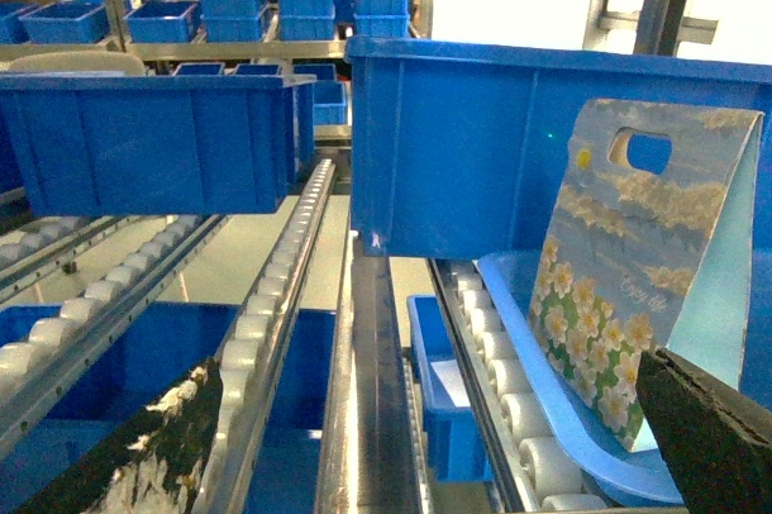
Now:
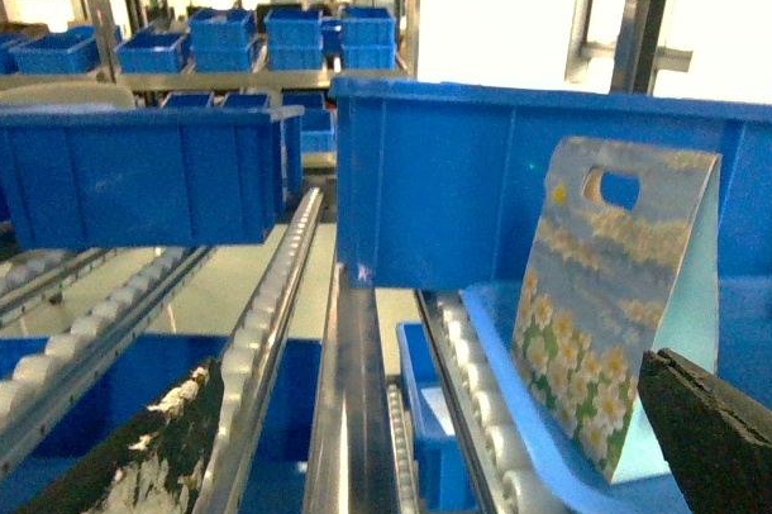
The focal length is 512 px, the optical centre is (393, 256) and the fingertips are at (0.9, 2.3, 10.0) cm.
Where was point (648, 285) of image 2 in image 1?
[677, 250]
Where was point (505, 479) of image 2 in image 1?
[522, 446]
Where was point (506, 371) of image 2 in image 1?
[524, 340]
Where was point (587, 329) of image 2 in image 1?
[610, 297]
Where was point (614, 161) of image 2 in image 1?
[644, 122]
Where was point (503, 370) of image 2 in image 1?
[520, 338]
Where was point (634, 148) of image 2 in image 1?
[666, 108]
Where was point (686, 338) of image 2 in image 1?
[716, 306]
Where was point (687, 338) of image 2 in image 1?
[717, 306]
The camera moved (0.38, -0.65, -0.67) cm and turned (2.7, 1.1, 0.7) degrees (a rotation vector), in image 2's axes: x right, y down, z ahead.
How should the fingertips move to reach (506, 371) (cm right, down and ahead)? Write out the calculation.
Same point in image 1: (524, 340)
Lens distortion: small, but there's too little parallax to triangulate reliably
Estimated depth ≈ 28.3 cm
Right of the camera = (x - centre x) × depth / focal length = (506 - 393) × 28.3 / 512 = 6.2 cm
Down from the camera = (y - centre y) × depth / focal length = (371 - 256) × 28.3 / 512 = 6.4 cm
Offset = (right, down, depth) - fingertips = (6.2, 6.4, 28.3) - (0.9, 2.3, 10.0) = (5.3, 4.1, 18.3) cm
If I closed now, would that point be between the fingertips? no
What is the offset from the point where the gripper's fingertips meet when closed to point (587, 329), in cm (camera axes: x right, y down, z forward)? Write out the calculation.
Same point in image 1: (610, 297)
Lens distortion: small
Without the rotation = (610, 297) rotated by (-2.7, -1.1, -0.7) degrees = (600, 318)
Parallax in x = 600 - 587 = 13 px
Pixels from centre = 600 - 393 = 207 px
Depth = (focal length × move right - pixels from centre × move ahead) / parallax = (512 × 0.38 - 207 × (-0.67)) / 13 = (194.56 - (-138.69)) / 13 = 333.25 / 13 = 25.6 cm
Right of the camera = (x - centre x) × depth / focal length = (587 - 393) × 25.6 / 512 = 9.7 cm
Down from the camera = (y - centre y) × depth / focal length = (329 - 256) × 25.6 / 512 = 3.7 cm
Offset = (right, down, depth) - fingertips = (9.7, 3.7, 25.6) - (0.9, 2.3, 10.0) = (8.8, 1.4, 15.6) cm
If I closed now, would that point be between the fingertips? no
